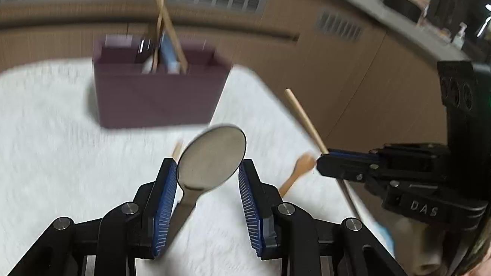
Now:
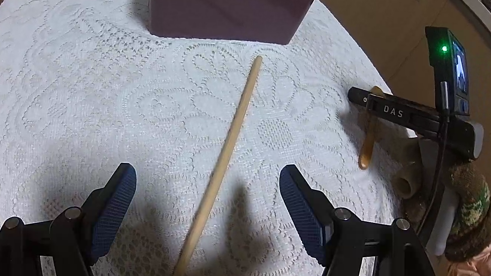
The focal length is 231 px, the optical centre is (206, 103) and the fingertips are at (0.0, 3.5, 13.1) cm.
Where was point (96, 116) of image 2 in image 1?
[67, 193]
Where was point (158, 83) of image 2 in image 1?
[106, 170]
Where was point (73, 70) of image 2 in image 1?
[48, 159]
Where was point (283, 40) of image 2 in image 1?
[203, 123]
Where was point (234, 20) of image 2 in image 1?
[163, 112]
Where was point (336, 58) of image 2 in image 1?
[255, 127]
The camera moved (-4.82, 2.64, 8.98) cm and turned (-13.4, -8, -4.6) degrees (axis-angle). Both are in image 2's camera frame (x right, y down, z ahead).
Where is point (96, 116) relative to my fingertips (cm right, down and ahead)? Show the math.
Match in image 1: (67, 193)
Lens distortion: too large to triangulate
Depth by eye ≈ 16.2 cm
Right of the camera ≈ -8.4 cm
Down from the camera ≈ 1.0 cm
From the fingertips = (right, down, depth) − fingertips = (-8.4, 1.0, 16.2) − (0.0, 3.5, 13.1) = (-8.4, -2.5, 3.1) cm
Is that point where the fingertips would close? no
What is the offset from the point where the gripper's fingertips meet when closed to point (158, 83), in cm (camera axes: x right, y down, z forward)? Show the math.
Match in image 1: (106, 170)
Lens distortion: too large to triangulate
Depth by eye ≈ 19.5 cm
Right of the camera = (x − centre x) × depth / focal length = (158 − 206) × 19.5 / 231 = -4.1 cm
Down from the camera = (y − centre y) × depth / focal length = (83 − 103) × 19.5 / 231 = -1.7 cm
From the fingertips = (right, down, depth) − fingertips = (-4.1, -1.7, 19.5) − (0.0, 3.5, 13.1) = (-4.1, -5.2, 6.4) cm
Is that point where the fingertips would close? no
